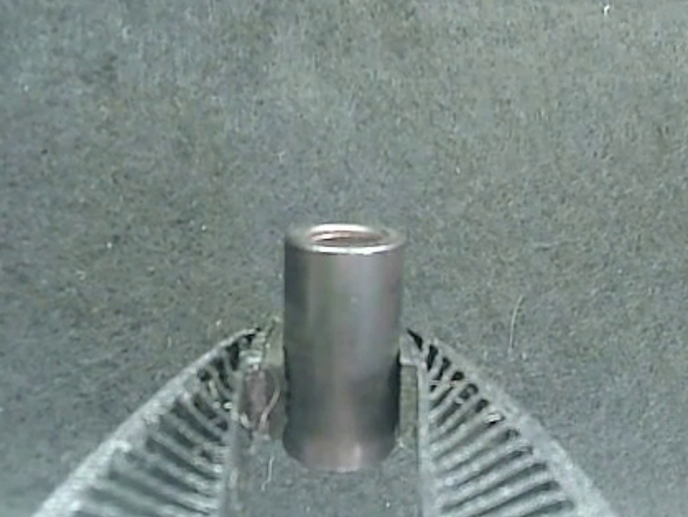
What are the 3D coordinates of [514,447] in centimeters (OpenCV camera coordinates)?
(2.3, 2.5, 9.9)

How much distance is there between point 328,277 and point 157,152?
0.06 m

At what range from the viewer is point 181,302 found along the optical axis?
154 millimetres

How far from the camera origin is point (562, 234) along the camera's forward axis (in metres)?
0.18

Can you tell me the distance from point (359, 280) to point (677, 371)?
0.10m

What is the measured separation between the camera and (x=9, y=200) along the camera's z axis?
150mm

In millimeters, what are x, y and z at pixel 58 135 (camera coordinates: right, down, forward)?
(-58, -25, 155)

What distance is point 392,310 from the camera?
0.397 feet

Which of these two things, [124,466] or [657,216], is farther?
[657,216]

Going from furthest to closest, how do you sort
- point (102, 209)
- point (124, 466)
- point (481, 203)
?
point (481, 203) > point (102, 209) > point (124, 466)

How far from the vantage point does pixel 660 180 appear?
7.50 inches

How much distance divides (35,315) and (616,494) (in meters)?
0.13

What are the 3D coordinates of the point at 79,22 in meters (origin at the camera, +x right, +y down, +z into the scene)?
(-0.056, -0.051, 0.161)

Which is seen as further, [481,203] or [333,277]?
[481,203]

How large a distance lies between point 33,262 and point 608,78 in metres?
0.15

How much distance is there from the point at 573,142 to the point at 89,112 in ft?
0.38

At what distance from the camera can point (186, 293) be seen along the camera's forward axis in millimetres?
154

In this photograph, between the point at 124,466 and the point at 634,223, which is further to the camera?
the point at 634,223

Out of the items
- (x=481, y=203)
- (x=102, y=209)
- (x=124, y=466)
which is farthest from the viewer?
(x=481, y=203)

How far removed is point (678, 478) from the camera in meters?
0.17

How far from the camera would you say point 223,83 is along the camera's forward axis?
0.545ft

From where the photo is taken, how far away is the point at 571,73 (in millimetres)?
191
